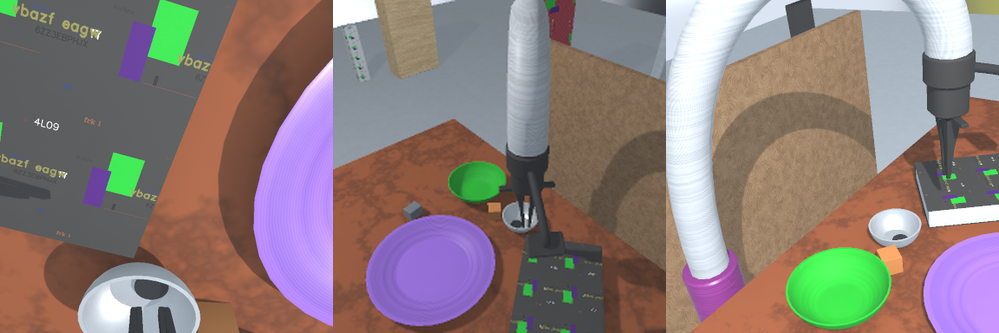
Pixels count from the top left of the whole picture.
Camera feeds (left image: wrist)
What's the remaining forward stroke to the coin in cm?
9.2 cm or so.
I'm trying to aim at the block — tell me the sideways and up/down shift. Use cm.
6.0 cm right and 10.8 cm down, then it's aligned.
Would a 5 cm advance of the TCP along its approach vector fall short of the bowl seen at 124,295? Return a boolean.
True
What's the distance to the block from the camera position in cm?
Roughly 26.8 cm from the viewpoint.
